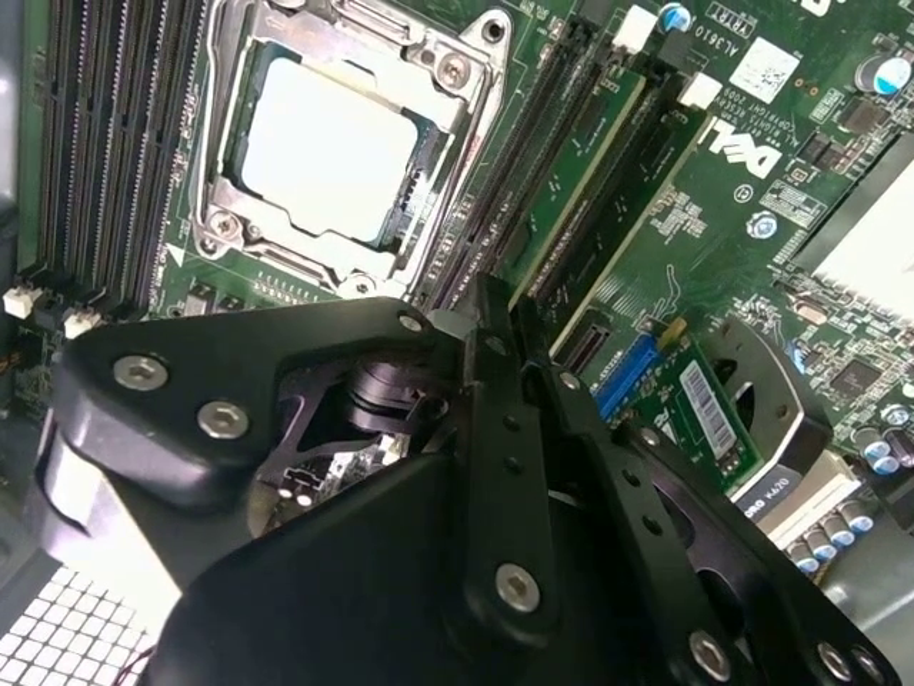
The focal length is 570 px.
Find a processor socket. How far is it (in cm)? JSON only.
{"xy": [350, 113], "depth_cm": 15.2}
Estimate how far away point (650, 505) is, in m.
0.089
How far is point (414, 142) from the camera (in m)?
0.155
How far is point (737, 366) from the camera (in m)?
0.144
